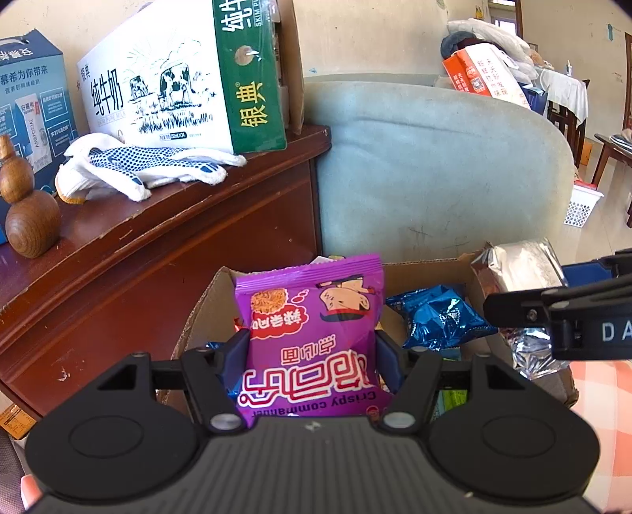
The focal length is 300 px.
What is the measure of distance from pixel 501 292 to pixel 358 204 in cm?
26.9

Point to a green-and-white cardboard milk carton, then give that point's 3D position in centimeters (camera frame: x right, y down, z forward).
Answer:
(178, 75), at (-13.6, -19.3, 23.0)

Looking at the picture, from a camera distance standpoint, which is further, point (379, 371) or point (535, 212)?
point (535, 212)

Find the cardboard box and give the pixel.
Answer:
(209, 308)

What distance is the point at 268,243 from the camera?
349 millimetres

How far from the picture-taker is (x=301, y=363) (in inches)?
4.92

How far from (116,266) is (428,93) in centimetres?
33.5

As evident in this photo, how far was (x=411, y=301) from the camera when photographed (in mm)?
265

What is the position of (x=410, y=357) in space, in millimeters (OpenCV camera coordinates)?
(37, 35, 103)

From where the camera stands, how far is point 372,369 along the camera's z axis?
4.74 inches

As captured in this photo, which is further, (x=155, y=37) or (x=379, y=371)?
(x=155, y=37)

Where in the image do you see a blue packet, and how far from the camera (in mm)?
[439, 320], 236 mm

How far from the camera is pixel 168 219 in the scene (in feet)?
0.71

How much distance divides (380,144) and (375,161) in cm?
2.2

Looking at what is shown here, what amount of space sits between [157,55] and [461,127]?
0.32 metres

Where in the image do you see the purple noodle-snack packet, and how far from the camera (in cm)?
[311, 337], 13.3 cm

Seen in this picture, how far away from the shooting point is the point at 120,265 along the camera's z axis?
0.21 metres

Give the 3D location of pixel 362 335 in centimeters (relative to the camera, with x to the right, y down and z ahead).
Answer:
(2.3, 3.2, 13.0)

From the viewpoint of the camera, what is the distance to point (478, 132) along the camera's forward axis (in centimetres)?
22.8

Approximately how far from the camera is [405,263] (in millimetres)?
291

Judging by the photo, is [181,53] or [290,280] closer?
[290,280]
